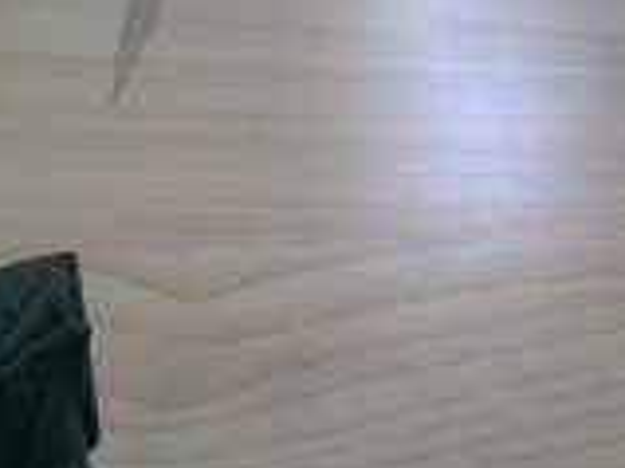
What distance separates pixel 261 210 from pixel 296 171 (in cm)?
1.6

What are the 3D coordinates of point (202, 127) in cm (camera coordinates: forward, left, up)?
(20.9, 2.5, 2.5)

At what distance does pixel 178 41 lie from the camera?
0.782 feet

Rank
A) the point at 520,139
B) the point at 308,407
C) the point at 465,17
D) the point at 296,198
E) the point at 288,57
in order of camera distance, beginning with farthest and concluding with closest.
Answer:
1. the point at 465,17
2. the point at 288,57
3. the point at 520,139
4. the point at 296,198
5. the point at 308,407

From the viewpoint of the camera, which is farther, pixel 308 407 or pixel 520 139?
pixel 520 139

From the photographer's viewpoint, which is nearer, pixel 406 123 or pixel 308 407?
pixel 308 407

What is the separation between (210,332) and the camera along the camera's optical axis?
0.160 meters

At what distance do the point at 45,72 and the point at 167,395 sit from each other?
10.9cm

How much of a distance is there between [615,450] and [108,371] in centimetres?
9.0

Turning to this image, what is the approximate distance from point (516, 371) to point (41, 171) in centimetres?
11.1

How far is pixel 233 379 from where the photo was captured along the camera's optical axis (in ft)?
0.501

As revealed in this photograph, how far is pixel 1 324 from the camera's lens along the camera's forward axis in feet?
0.257

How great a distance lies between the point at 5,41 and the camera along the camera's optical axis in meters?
0.234

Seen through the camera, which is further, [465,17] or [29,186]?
[465,17]

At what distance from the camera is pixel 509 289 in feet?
0.560

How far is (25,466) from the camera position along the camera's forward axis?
7.9cm

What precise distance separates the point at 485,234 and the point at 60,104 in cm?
10.7

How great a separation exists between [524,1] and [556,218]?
0.105 meters

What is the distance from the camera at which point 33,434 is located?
0.263 ft

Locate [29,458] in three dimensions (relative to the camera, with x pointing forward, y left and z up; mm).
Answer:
(79, 25, -20)

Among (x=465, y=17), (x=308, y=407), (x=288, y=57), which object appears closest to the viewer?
(x=308, y=407)

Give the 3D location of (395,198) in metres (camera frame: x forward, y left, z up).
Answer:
(0.191, -0.019, 0.008)

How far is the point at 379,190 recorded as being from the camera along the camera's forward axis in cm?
19.3
